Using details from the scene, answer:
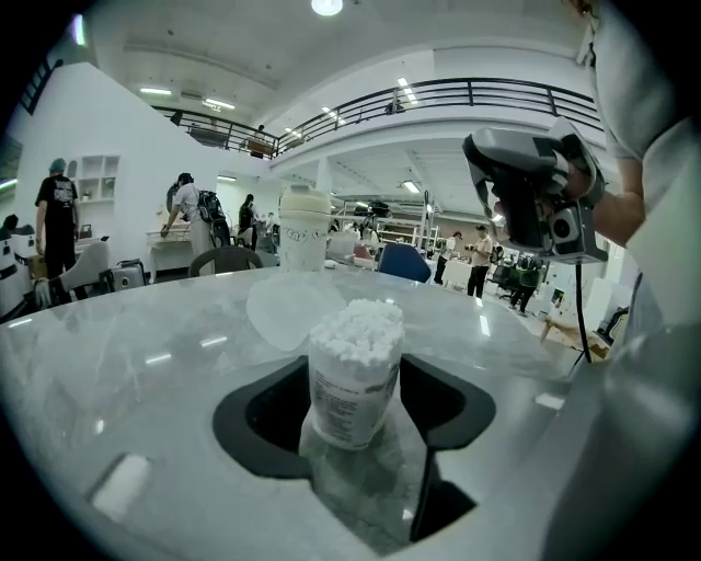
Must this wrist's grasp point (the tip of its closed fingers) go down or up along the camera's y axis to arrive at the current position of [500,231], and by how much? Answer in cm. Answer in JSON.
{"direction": "up", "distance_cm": 10.2}

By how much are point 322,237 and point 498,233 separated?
0.25 m

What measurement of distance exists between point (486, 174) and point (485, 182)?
0.075ft

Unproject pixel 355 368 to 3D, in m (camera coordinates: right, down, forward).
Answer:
(0.001, 0.041, 0.068)

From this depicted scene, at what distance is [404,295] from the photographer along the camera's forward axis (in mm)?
380

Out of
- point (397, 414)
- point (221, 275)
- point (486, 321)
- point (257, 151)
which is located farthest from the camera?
point (257, 151)

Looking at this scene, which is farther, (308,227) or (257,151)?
(257,151)

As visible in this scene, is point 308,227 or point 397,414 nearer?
point 397,414

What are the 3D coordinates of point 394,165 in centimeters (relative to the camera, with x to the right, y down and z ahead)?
(96.2, -258.0, 337.2)

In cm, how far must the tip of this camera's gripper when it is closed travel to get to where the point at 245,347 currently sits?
12.8

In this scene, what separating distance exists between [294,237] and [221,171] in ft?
18.21

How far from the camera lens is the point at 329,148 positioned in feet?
9.10

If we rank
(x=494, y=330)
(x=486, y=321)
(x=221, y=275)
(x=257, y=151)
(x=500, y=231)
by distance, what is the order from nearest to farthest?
(x=500, y=231) < (x=494, y=330) < (x=486, y=321) < (x=221, y=275) < (x=257, y=151)

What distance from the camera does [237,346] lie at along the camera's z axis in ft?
0.48

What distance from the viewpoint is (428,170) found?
3202 mm

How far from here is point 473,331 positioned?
9.23 inches

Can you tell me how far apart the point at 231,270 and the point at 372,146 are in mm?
2697

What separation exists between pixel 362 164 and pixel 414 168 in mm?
1342

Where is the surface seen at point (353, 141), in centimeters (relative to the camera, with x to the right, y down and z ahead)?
(-0.3, -239.2, 245.6)

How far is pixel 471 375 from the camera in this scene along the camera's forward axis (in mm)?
141

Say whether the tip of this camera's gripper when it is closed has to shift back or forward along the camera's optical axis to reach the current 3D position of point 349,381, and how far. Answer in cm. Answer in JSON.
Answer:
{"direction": "back", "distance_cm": 4.1}

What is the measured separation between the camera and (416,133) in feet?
6.07

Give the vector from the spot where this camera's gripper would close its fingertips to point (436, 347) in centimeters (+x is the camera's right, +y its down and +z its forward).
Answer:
(9.8, 3.7, 8.0)

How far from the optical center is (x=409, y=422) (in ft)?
0.31

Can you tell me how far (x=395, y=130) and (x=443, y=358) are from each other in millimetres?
3010

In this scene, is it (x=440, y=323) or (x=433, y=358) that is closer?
(x=433, y=358)

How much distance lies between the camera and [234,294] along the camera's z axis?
26.2 centimetres
